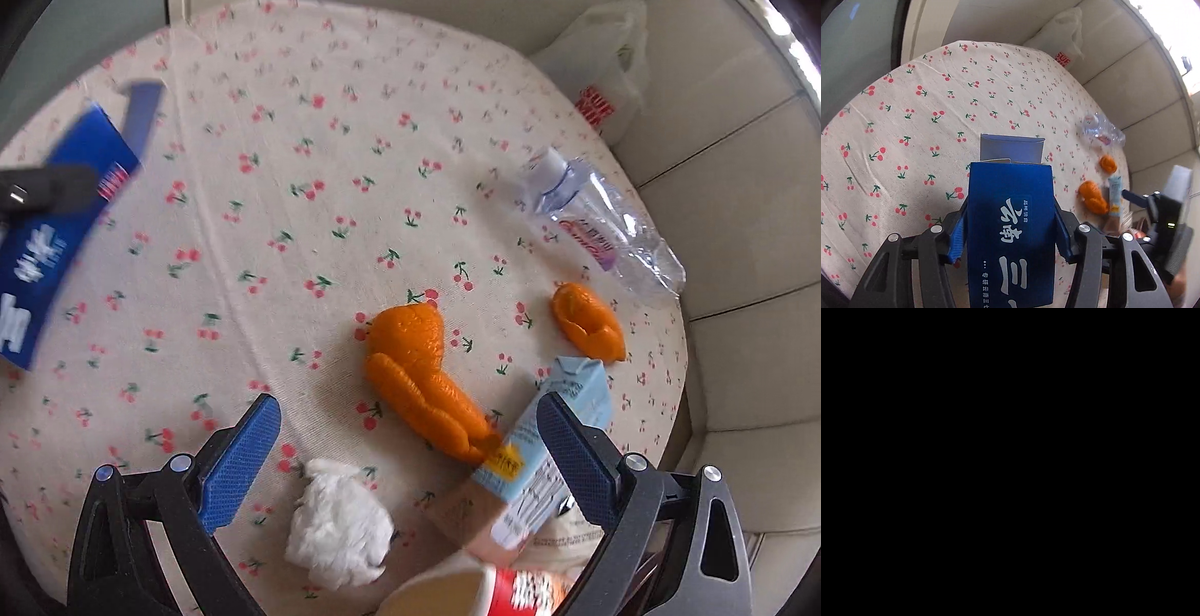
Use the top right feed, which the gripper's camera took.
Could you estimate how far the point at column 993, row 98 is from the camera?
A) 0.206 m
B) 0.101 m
A) 0.206 m
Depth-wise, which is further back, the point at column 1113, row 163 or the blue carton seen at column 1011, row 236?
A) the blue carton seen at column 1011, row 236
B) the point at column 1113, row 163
B) the point at column 1113, row 163
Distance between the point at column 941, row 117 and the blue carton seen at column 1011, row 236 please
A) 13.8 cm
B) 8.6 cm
A) 13.8 cm
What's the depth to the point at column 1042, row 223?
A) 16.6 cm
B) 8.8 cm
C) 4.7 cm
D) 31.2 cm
B) 8.8 cm
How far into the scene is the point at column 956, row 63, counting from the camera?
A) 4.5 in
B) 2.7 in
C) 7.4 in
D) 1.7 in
C) 7.4 in
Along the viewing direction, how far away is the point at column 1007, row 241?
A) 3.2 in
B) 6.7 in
A) 3.2 in
